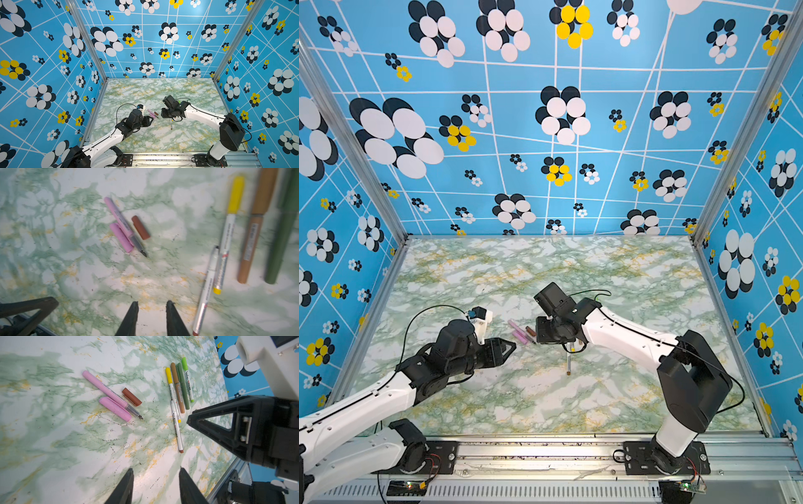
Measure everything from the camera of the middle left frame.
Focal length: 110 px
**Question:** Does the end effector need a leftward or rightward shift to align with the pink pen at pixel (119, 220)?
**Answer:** Looks like left.

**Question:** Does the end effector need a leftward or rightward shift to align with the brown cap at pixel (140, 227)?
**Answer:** Looks like left.

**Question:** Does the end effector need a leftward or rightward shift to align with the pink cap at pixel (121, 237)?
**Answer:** Looks like left.

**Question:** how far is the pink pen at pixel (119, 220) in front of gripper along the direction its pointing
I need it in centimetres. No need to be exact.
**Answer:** Something like 12 cm.

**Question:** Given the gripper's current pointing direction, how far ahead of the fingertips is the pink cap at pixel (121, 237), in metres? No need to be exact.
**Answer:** Roughly 0.11 m.

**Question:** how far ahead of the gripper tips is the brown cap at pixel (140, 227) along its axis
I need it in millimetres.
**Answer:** 107 mm forward.

